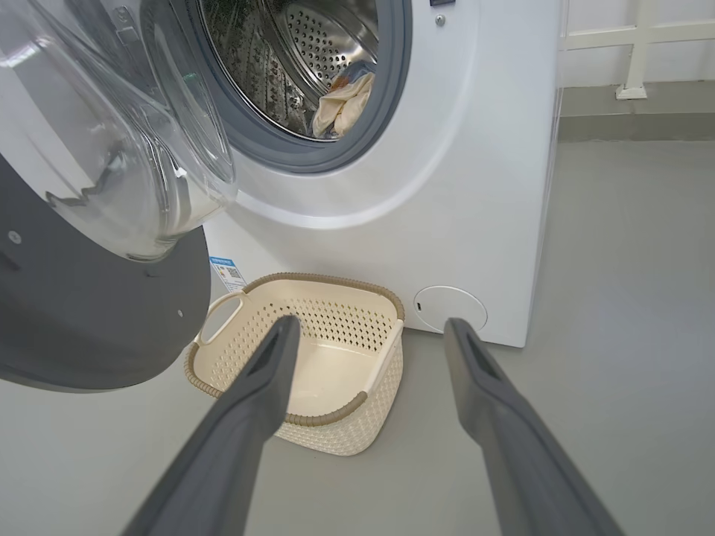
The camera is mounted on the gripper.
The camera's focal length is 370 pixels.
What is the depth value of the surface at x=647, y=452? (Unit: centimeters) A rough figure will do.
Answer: 38 centimeters
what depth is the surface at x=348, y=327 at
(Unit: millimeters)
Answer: 577 millimeters
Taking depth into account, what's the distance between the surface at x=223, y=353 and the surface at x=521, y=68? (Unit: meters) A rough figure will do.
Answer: 0.51 meters
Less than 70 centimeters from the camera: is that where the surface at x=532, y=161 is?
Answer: yes
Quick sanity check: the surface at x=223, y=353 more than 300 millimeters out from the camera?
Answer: yes
